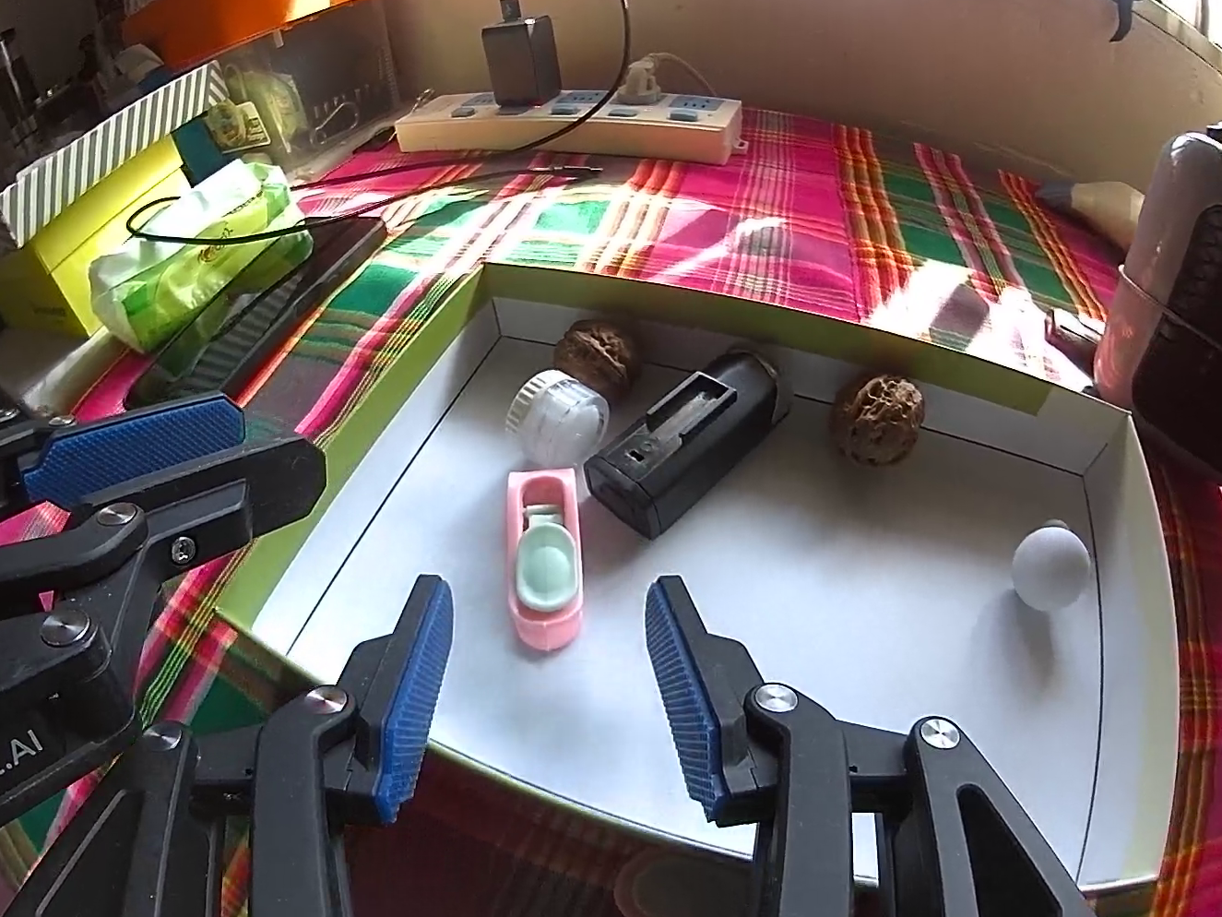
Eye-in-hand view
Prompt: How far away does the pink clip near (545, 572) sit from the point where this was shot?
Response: Approximately 129 mm.

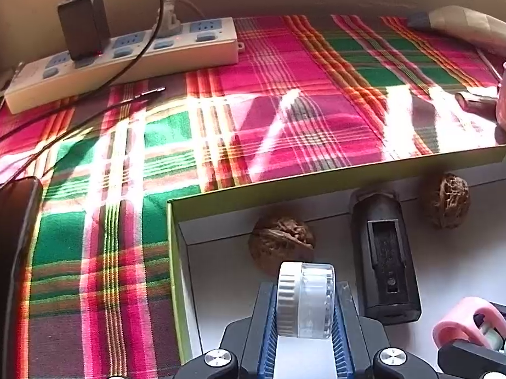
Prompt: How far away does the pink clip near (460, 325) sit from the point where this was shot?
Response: Approximately 103 mm.

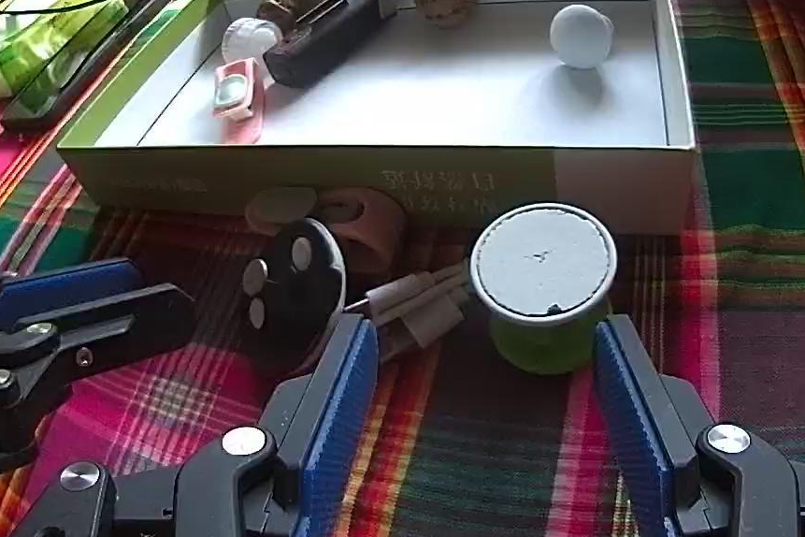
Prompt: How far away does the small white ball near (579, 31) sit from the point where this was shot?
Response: Approximately 215 mm.

